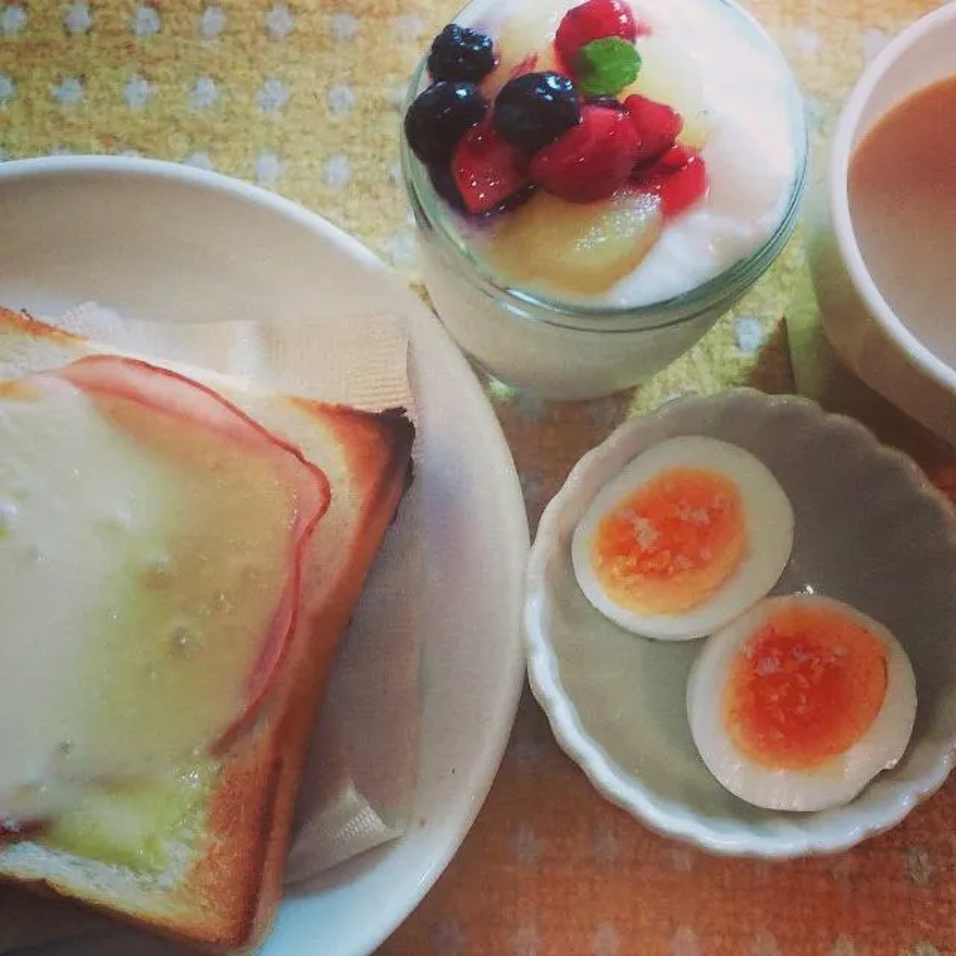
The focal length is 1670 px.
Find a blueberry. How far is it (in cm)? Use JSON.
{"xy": [537, 109], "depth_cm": 30.7}
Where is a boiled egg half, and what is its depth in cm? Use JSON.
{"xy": [801, 702], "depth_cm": 34.7}
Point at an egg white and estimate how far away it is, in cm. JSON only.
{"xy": [798, 780], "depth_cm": 34.2}
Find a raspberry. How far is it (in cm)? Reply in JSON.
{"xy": [589, 157], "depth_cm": 30.7}
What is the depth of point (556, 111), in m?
0.307
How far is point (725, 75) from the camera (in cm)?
33.2
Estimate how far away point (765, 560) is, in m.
0.358
